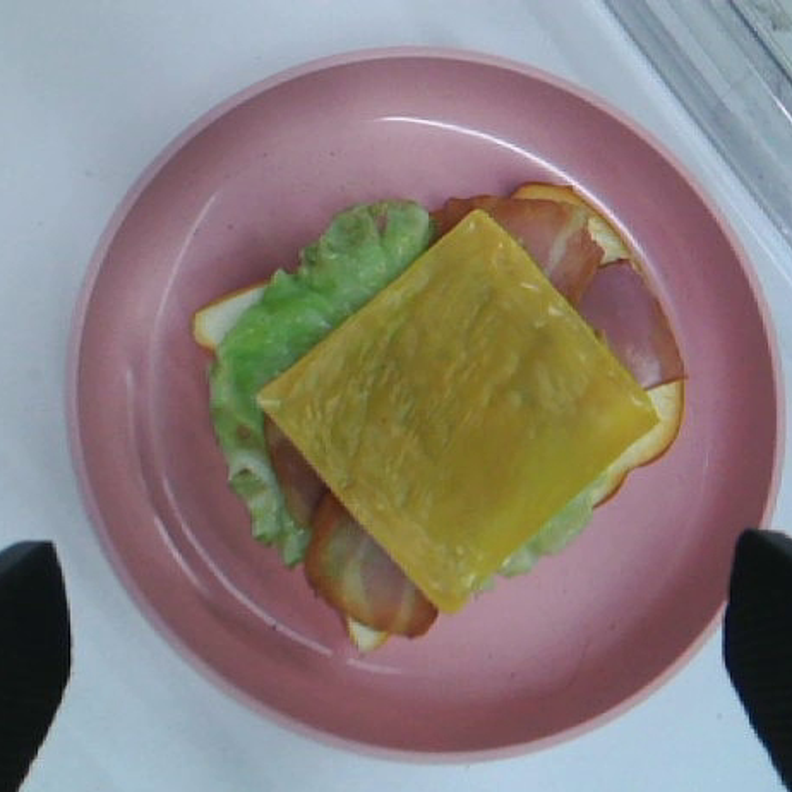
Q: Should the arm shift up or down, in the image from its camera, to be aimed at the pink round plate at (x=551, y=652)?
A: Down.
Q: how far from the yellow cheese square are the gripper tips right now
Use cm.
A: Roughly 11.2 cm.
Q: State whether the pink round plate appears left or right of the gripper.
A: Right.
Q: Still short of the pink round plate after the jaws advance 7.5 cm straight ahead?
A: Yes.
